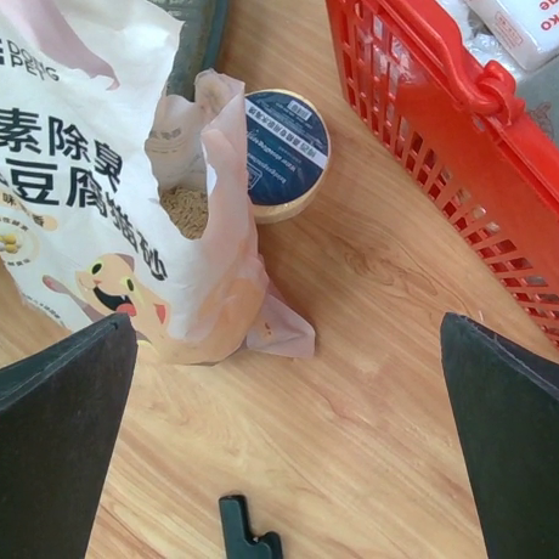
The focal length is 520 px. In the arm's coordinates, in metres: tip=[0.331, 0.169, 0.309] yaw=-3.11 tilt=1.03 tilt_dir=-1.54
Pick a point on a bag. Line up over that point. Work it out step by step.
Bag: pixel (37, 108)
Going straight down, the gripper lands at: (289, 338)
Gap right in the picture: about -0.121 m
Gap up in the picture: about 0.112 m
Picture right, in the arm's axes = (cos(yaw), sin(yaw)) = (cos(-3.11), sin(-3.11)) = (-1.000, -0.032)
Picture up, in the arm's axes = (-sin(yaw), cos(yaw)) = (0.032, -1.000)
Move = gap right * picture right + gap up * picture up = -0.121 * (-1.000, -0.032) + 0.112 * (0.032, -1.000) = (0.125, -0.108) m
Goal = tip + move = (0.331, 0.169) + (0.125, -0.108) = (0.456, 0.061) m
Distance to move = sqrt(0.125^2 + (-0.108)^2) = 0.165 m
Already lined up (within 0.02 m)? 0.165 >= 0.02, so no
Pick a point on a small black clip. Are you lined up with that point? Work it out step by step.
Small black clip: pixel (233, 503)
Going straight down, the gripper lands at: (289, 338)
Gap right in the picture: about -0.047 m
Gap up in the picture: about -0.132 m
Picture right, in the arm's axes = (cos(yaw), sin(yaw)) = (cos(-3.11), sin(-3.11)) = (-1.000, -0.032)
Picture up, in the arm's axes = (-sin(yaw), cos(yaw)) = (0.032, -1.000)
Move = gap right * picture right + gap up * picture up = -0.047 * (-1.000, -0.032) + (-0.132) * (0.032, -1.000) = (0.043, 0.134) m
Goal = tip + move = (0.331, 0.169) + (0.043, 0.134) = (0.374, 0.303) m
Distance to move = sqrt(0.043^2 + 0.134^2) = 0.141 m
Lined up (within 0.02 m)? 0.141 >= 0.02, so no
